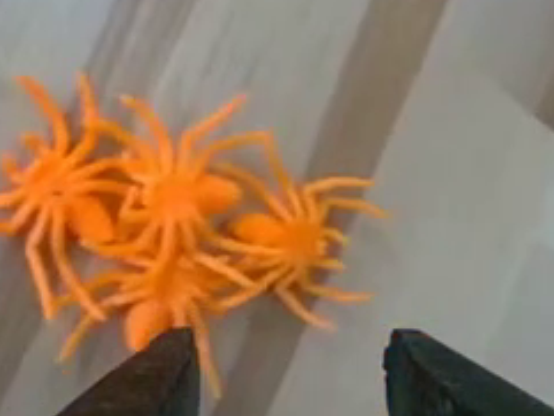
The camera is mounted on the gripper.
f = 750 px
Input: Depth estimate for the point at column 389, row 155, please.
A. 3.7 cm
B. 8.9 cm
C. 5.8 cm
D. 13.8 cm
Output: D
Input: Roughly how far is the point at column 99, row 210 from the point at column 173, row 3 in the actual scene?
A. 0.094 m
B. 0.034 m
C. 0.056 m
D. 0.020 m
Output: B
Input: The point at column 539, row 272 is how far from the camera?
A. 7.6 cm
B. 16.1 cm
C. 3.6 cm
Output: B
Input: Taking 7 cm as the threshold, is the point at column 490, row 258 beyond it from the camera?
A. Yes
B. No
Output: A
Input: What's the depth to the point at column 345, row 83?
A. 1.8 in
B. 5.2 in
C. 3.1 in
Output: B
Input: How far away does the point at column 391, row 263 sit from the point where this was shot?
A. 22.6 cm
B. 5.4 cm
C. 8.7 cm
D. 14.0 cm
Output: D
